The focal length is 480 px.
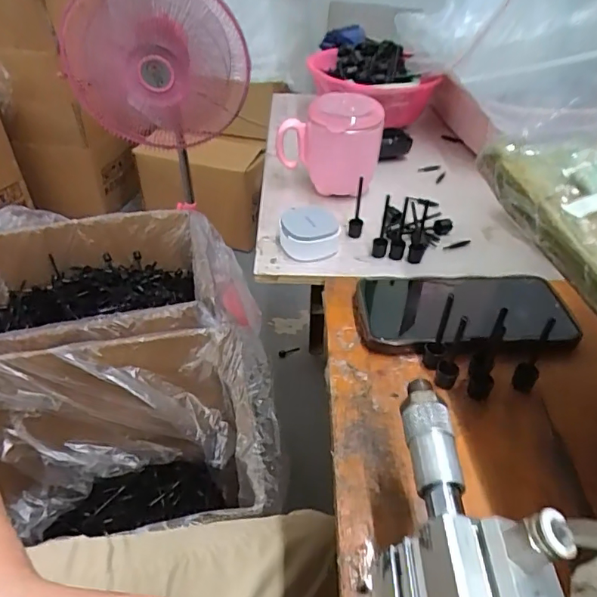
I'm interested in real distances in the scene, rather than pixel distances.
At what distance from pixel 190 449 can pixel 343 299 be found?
59.8cm

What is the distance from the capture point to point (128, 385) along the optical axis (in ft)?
2.450

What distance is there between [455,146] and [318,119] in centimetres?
26.6

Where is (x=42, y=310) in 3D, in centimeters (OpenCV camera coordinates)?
(-51.1, 2.3, 96.4)

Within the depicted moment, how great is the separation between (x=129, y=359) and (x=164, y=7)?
61.2 centimetres

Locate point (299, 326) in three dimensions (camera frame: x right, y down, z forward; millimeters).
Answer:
(3, 82, 1390)

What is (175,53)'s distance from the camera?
0.870 meters

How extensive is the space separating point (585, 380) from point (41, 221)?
101.1 cm

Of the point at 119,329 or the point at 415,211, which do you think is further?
the point at 119,329

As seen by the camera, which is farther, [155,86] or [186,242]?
[186,242]

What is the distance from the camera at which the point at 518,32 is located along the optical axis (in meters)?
0.411

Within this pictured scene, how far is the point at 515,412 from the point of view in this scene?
330mm

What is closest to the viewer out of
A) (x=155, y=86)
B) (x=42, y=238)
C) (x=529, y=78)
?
(x=529, y=78)

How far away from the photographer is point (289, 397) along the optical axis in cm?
124.0

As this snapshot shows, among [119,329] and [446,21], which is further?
[119,329]

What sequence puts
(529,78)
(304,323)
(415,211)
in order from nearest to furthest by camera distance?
(529,78) → (415,211) → (304,323)

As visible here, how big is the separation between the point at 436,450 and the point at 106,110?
97.9 centimetres

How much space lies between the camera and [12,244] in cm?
100.1

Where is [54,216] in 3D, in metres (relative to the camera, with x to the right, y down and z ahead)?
(-0.513, -0.172, 1.012)

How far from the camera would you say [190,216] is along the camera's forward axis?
1.002 m

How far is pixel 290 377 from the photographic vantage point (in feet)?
4.204

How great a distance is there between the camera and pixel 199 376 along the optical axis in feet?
2.529

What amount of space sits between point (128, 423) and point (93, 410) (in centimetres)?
6.0
